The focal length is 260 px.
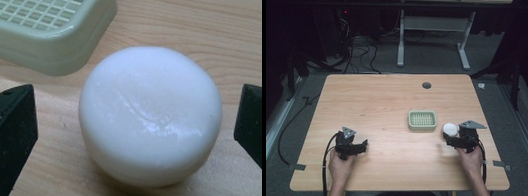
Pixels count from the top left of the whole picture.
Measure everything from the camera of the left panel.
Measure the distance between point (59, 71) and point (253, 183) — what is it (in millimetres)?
124

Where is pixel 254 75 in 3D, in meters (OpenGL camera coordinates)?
(0.078, 0.014, -0.166)

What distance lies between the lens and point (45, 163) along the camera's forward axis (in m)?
0.134

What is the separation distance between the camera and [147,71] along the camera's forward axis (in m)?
0.119

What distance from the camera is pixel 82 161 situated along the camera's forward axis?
135 mm

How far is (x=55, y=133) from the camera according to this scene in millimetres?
143

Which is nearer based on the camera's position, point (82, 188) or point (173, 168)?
point (173, 168)

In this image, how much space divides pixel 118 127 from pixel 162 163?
23 mm

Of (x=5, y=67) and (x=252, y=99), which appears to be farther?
(x=5, y=67)

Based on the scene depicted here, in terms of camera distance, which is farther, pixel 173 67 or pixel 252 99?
pixel 173 67

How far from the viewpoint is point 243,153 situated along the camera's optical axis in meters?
0.140

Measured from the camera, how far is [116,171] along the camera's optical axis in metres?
0.109

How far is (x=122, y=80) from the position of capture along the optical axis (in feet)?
0.382

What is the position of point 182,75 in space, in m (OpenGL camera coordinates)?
(0.023, 0.010, -0.119)

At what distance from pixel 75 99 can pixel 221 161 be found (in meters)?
0.088

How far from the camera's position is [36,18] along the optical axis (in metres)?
0.168

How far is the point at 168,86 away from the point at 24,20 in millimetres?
111
